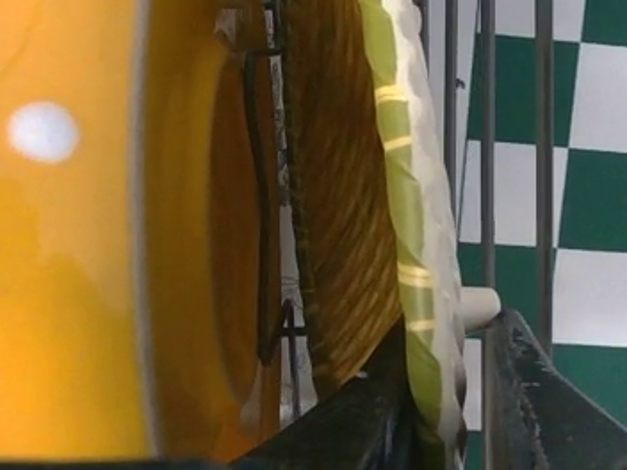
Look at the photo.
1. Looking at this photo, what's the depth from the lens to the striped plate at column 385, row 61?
It's roughly 108 millimetres from the lens.
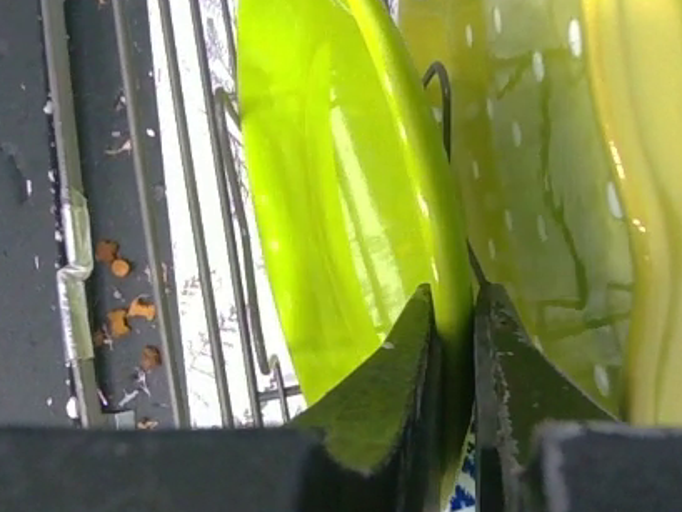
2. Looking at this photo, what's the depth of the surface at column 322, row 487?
It's roughly 36 millimetres from the lens.
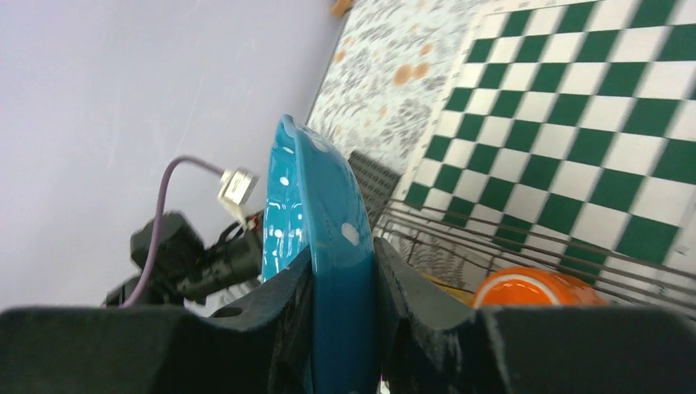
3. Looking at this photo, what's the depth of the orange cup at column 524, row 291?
It's roughly 265 millimetres from the lens.
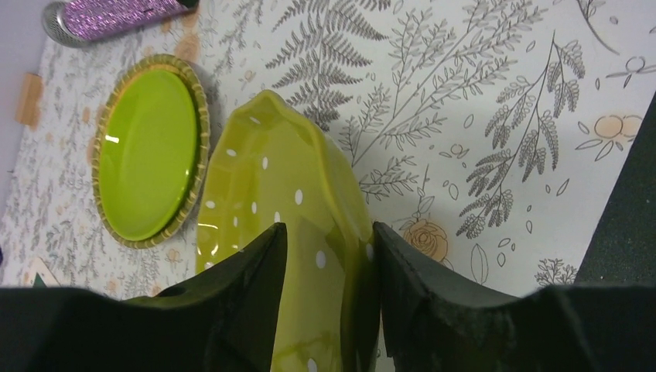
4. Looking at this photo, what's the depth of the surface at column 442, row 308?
It's roughly 60 millimetres from the lens.
